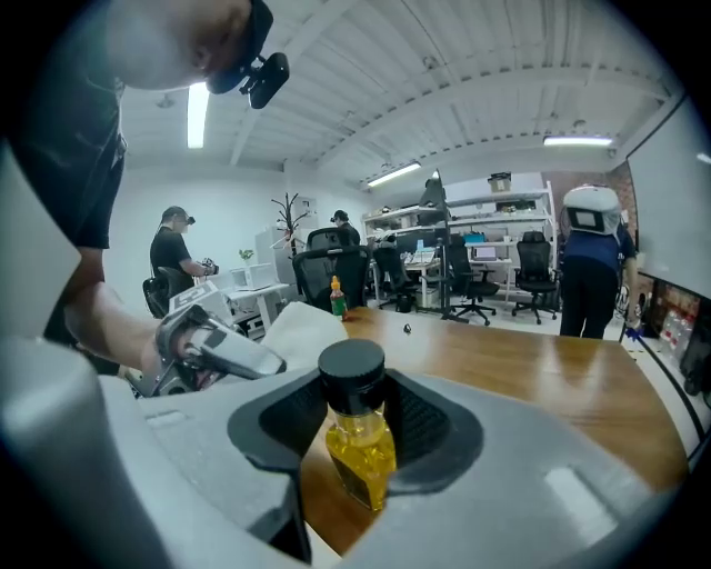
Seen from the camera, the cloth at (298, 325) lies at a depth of 15 centimeters.
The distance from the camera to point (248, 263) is 175 centimeters.
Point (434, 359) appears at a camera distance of 35 centimeters.
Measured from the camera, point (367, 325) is 60 centimeters away.
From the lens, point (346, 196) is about 364 centimeters away.
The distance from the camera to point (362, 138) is 209 centimeters.
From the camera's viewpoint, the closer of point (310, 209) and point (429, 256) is point (429, 256).
